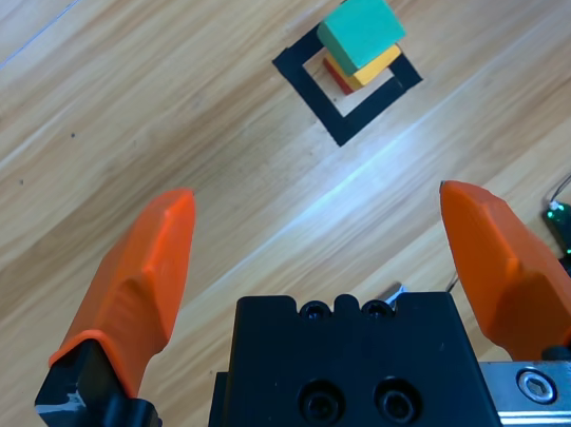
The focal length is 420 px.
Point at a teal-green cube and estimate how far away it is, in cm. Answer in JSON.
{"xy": [358, 32], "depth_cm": 26.9}
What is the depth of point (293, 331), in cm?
7.4
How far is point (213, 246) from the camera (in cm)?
40.3
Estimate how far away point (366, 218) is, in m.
0.41
